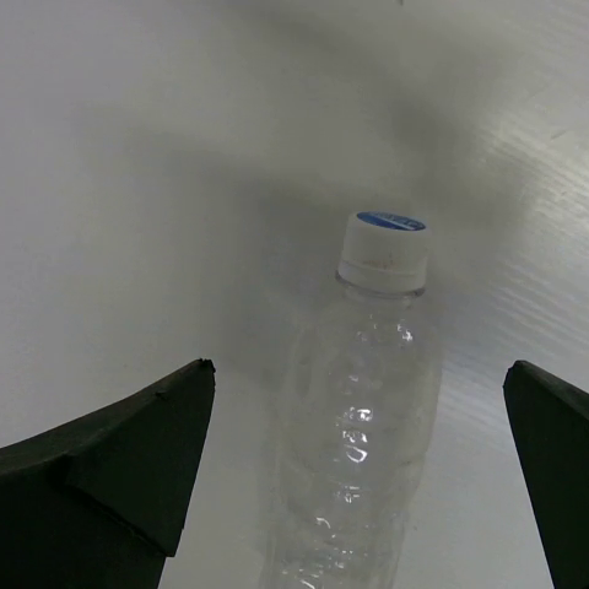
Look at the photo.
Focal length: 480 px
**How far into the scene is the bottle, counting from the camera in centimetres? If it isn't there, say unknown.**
Approx. 23.5 cm.

